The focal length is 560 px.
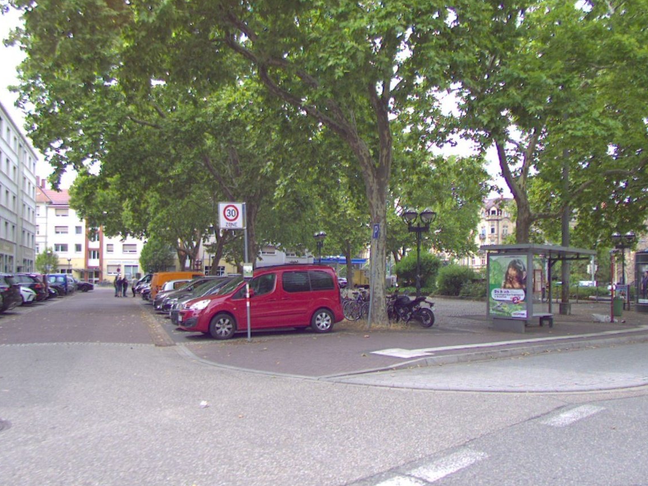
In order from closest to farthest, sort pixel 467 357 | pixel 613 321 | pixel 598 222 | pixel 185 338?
1. pixel 467 357
2. pixel 185 338
3. pixel 613 321
4. pixel 598 222

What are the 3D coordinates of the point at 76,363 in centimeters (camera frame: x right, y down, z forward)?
(-412, 192, 898)

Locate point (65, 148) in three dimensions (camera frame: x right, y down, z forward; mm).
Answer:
(-14246, -5024, 30080)

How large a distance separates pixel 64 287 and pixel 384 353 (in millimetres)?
41983

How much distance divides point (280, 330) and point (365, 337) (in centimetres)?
300

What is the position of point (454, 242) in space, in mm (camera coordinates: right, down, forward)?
(15657, 6, 70882)

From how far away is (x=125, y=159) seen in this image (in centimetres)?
3211

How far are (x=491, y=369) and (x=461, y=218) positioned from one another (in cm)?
6749

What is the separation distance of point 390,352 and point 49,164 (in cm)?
2577

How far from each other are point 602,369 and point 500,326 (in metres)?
6.94

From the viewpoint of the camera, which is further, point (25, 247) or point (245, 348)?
point (25, 247)

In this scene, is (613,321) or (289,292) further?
(613,321)

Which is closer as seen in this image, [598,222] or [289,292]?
[289,292]

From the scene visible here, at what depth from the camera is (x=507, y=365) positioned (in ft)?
33.8

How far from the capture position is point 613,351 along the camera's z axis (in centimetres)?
1332

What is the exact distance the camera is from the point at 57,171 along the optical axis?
96.2 feet

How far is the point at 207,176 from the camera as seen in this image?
38.7m

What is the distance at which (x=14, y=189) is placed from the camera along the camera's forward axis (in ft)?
186

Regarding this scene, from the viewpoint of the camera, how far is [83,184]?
1267 inches

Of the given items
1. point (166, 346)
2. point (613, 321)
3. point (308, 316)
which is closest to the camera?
point (166, 346)

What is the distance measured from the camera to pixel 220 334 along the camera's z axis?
13632 millimetres

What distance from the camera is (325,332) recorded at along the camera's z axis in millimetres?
14553

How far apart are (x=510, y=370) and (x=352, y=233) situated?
60995mm
